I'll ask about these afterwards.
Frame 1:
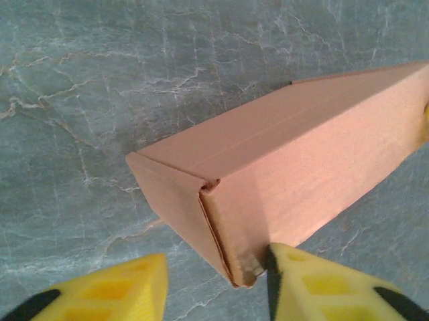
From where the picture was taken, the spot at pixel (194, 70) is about 17.7 cm away.
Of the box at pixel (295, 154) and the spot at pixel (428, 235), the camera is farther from the spot at pixel (428, 235).
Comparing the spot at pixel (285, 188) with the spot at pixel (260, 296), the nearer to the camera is the spot at pixel (285, 188).
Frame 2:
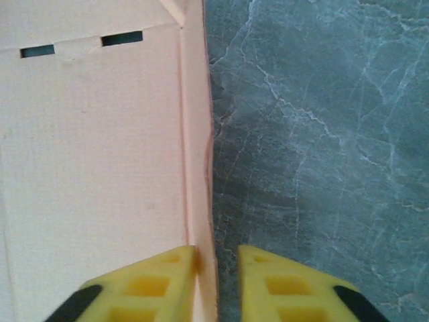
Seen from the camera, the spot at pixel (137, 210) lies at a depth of 12.3 cm.
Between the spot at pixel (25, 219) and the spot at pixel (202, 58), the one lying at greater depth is the spot at pixel (25, 219).
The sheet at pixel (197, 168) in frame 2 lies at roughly 11.7 cm from the camera.
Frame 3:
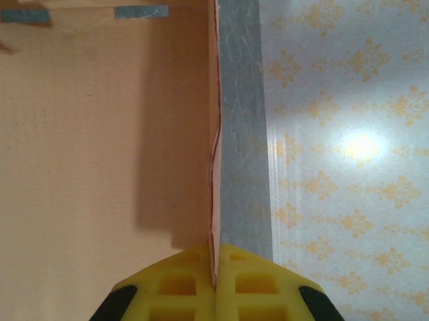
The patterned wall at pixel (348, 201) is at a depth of 47.3 cm.
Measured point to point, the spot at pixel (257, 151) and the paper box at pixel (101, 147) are 36.6 cm apart.
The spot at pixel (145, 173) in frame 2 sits 12.0 cm from the camera.
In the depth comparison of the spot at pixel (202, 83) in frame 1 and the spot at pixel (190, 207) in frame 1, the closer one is the spot at pixel (190, 207) in frame 1.
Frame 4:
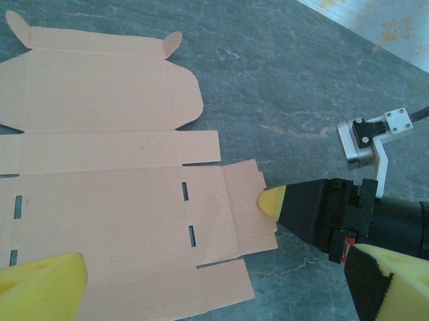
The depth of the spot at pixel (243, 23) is 41.4 cm.
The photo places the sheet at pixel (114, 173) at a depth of 25.8 cm.
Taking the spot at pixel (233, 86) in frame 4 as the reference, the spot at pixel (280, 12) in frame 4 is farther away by 10.5 cm.
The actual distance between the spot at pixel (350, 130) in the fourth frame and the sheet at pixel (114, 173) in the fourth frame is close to 22.3 cm.
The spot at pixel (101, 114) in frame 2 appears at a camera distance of 12.1 cm.
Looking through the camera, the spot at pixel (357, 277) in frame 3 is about 51.7 cm away.
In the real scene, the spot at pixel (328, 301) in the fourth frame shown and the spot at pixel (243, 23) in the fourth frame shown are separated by 39.8 cm, point to point.
